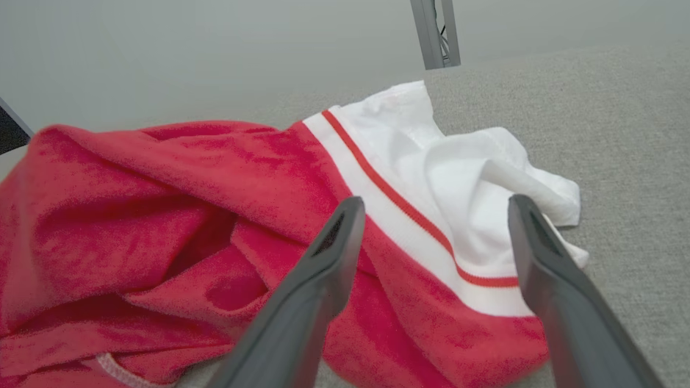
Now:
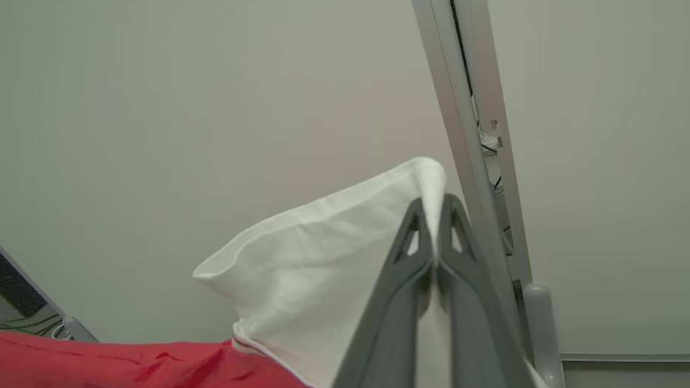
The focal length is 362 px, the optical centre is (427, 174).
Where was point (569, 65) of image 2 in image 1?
out of view
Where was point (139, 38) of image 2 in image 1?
out of view
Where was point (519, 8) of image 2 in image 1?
out of view
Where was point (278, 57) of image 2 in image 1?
out of view
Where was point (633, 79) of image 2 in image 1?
out of view
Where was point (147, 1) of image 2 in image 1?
out of view
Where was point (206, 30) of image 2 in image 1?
out of view
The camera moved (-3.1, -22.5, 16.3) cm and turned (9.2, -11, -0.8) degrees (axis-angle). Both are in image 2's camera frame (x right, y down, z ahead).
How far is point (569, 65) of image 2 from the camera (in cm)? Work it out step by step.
In image 1: out of view, so can't triangulate
Depth ≈ 31.0 cm
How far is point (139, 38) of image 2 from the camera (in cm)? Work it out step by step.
In image 1: out of view, so can't triangulate
Depth ≈ 38.7 cm
